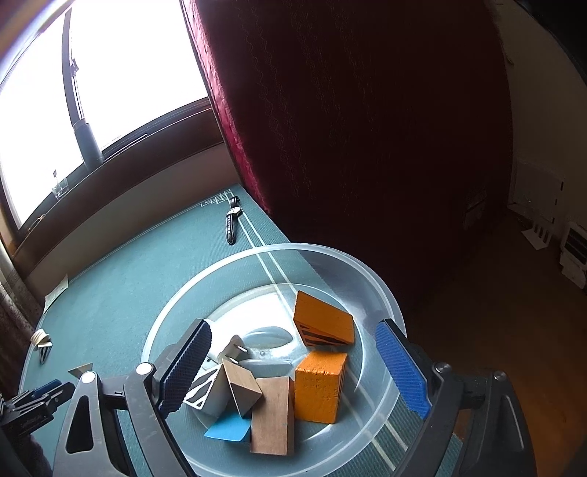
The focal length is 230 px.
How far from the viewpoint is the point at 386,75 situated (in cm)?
35.9

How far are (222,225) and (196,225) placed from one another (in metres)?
0.084

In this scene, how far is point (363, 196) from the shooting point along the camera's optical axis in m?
0.482

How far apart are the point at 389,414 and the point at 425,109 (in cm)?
66.9

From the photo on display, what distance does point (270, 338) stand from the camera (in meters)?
0.196

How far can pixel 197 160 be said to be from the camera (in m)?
0.550

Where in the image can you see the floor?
[513, 330]

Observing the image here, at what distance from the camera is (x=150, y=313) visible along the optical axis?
0.260 meters

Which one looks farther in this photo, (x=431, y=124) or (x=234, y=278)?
(x=431, y=124)

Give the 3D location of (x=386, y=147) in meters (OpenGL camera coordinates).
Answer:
(0.211, 0.256, -0.447)

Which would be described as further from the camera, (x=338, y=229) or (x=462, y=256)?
(x=462, y=256)

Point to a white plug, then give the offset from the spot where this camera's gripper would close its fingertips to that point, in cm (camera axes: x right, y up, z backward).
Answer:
(231, 348), offset (-5.4, -4.0, -4.5)

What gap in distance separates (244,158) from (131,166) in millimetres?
383

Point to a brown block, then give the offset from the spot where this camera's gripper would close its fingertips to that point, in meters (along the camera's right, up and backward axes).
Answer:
(273, 415), offset (-0.015, -0.069, 0.004)

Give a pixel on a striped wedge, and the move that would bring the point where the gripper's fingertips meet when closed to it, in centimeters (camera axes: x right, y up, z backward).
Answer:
[207, 391], offset (-6.4, -6.0, -0.5)

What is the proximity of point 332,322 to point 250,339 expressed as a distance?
7.9cm

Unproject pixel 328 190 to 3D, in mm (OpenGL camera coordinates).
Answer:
(70, 138, -444)

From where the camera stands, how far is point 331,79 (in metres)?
0.332

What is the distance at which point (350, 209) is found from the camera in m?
0.485

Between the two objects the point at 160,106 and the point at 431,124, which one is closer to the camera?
the point at 431,124

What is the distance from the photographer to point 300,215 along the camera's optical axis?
448 millimetres
